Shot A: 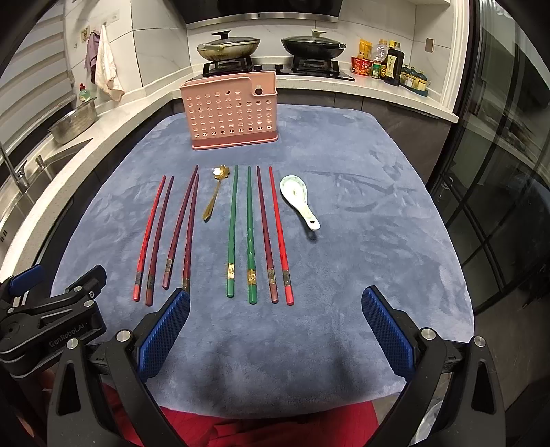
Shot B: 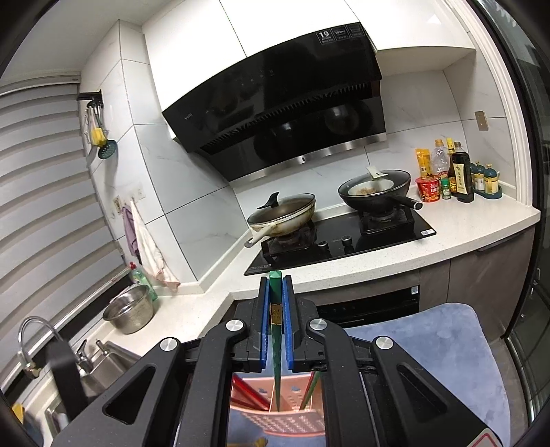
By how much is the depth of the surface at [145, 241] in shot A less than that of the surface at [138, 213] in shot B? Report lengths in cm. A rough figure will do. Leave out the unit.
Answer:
50
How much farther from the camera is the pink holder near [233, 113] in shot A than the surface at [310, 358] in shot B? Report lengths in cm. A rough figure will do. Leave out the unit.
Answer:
30
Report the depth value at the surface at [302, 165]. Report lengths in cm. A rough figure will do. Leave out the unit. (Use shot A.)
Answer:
37
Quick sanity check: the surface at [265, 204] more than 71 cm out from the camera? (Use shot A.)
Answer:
no
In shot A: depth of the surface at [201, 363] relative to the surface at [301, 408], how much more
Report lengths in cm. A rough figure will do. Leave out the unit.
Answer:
3
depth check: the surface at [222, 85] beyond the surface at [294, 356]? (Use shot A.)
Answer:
yes
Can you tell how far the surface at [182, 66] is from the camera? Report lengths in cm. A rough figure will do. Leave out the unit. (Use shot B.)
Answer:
65
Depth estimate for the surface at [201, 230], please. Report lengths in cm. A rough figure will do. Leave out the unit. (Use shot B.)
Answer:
93
